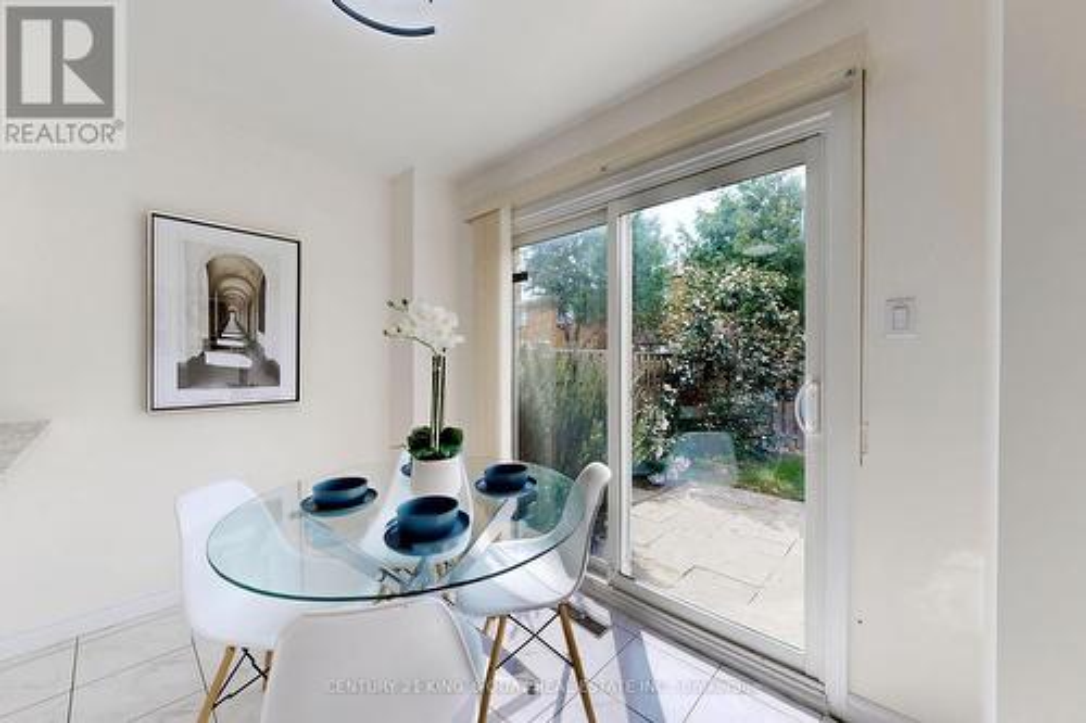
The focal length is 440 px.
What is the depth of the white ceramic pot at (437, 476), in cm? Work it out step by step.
Endpoints: (409, 476), (465, 476)
Actual span ~ 19.0 cm
Span in the image = 465 - 409 = 56 px
Distance from the camera = focal length * actual span / span in the image = 440 * 19.0 / 56 = 149.3 cm
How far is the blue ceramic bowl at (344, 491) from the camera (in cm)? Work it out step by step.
Endpoints: (311, 495), (370, 488)
Actual span ~ 20.8 cm
Span in the image = sqrt((370 - 311)**2 + (495 - 488)**2) = 59 px
Distance from the camera = focal length * actual span / span in the image = 440 * 20.8 / 59 = 155.1 cm
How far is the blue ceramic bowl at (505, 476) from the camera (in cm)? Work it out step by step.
Endpoints: (480, 481), (529, 476)
Actual span ~ 19.1 cm
Span in the image = sqrt((529 - 480)**2 + (481 - 476)**2) = 49 px
Distance from the camera = focal length * actual span / span in the image = 440 * 19.1 / 49 = 171.5 cm
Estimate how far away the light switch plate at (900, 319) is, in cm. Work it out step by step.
Endpoints: (900, 296), (900, 337)
Actual span ~ 12.8 cm
Span in the image = 337 - 296 = 41 px
Distance from the camera = focal length * actual span / span in the image = 440 * 12.8 / 41 = 137.4 cm
